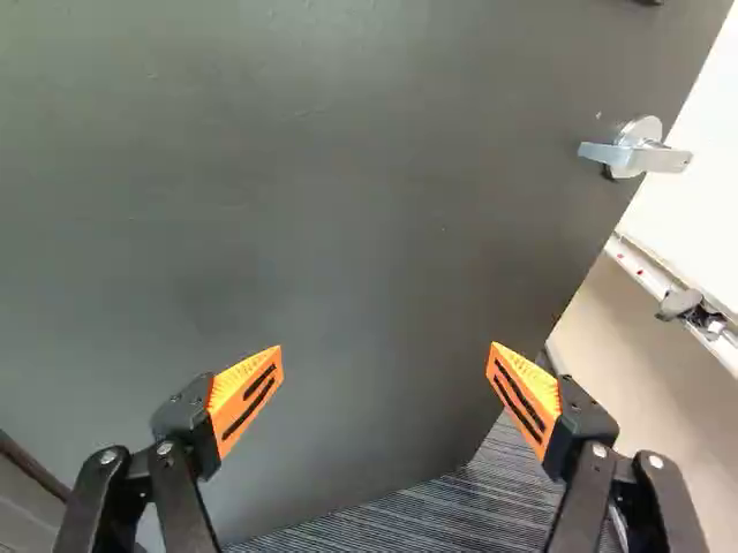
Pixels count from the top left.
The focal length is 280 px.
- Depth of the dark striped floor at (437, 507) from the viewer?
- 84 cm
- Depth estimate for the plain door panel at (288, 186), please.
- 28 cm
- In this picture, how far from the camera is the spot at (251, 474)?
- 57 cm
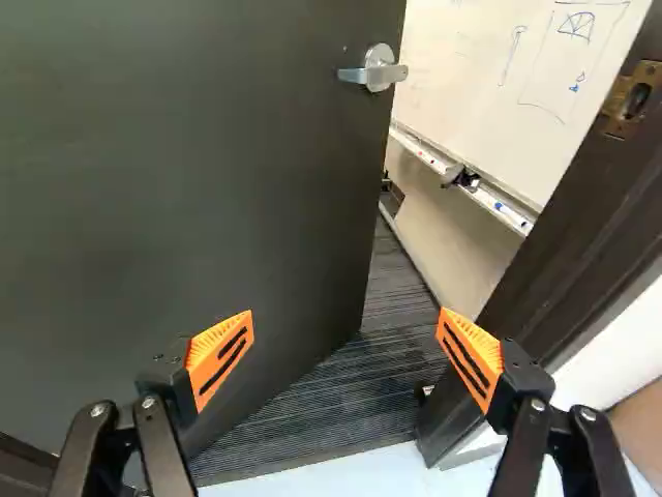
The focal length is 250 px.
- Depth of the whiteboard at (498, 83) from the viewer?
- 76 cm
- Depth estimate for the spot at (464, 250), please.
- 112 cm
- In this picture, how far from the camera is the spot at (65, 354)?
- 43 cm
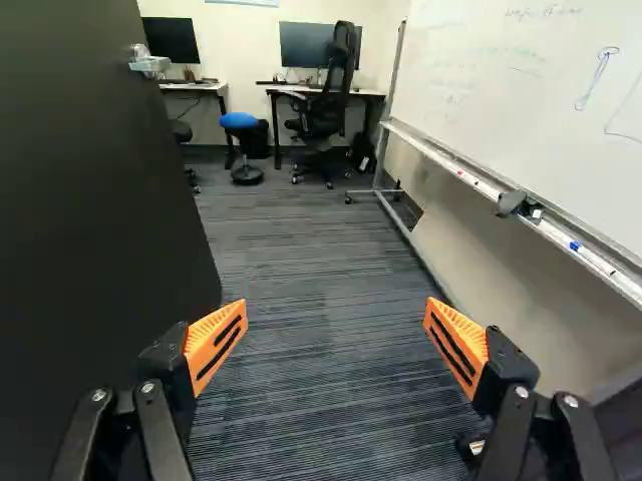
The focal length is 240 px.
- Depth of the whiteboard at (512, 90) from the viewer?
- 81 cm
- Depth estimate for the black chair at (326, 116), please.
- 217 cm
- In this picture, how far from the camera is the monitor at (304, 45)?
- 229 cm
